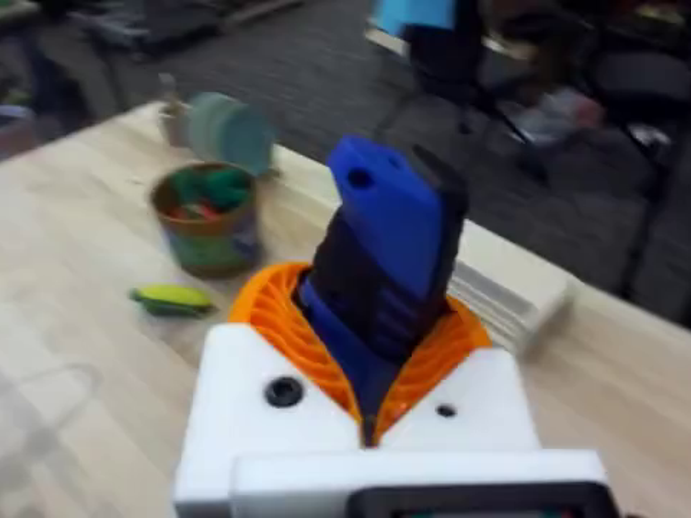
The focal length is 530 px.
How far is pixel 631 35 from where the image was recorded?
250.4 centimetres

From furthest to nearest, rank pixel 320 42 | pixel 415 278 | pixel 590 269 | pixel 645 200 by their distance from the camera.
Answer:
pixel 320 42 > pixel 645 200 > pixel 590 269 > pixel 415 278

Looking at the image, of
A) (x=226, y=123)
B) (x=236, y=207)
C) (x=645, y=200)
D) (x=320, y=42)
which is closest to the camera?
(x=236, y=207)

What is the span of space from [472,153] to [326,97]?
1.074 metres

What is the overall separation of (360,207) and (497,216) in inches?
86.47

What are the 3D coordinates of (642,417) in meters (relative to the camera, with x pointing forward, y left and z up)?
(0.521, -0.298, -0.159)

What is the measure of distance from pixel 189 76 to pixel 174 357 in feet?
10.955

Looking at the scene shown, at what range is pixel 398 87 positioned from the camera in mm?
3315

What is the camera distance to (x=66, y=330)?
63.1 cm

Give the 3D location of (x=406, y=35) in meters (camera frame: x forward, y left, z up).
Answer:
(2.124, -0.249, 0.912)

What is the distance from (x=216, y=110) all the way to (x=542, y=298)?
56.0cm

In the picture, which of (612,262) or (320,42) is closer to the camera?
(612,262)

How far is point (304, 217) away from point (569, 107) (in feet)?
7.983

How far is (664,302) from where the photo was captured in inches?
72.86

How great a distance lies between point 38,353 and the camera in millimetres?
605

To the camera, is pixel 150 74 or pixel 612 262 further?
pixel 150 74

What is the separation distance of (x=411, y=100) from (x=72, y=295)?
2713mm

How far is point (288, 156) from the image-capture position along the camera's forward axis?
93.0 centimetres

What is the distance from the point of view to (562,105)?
2747 mm

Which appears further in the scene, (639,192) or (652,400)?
(639,192)

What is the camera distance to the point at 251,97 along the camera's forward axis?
10.728 feet

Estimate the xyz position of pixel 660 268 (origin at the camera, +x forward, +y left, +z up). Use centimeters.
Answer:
(198.8, -120.7, -3.6)

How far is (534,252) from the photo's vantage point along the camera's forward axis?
2.079m
